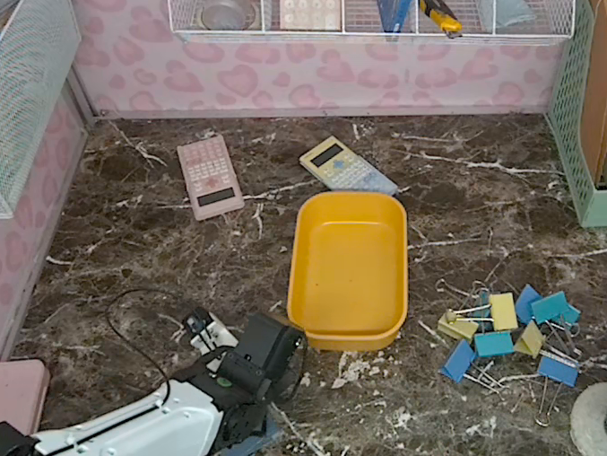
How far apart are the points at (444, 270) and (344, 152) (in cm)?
28.0
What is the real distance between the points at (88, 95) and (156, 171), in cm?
21.6
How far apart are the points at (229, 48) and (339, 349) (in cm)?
55.4
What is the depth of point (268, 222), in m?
1.086
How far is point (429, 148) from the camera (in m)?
1.184
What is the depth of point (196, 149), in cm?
116.5
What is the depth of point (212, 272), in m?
1.023
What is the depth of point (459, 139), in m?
1.196
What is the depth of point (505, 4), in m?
1.030
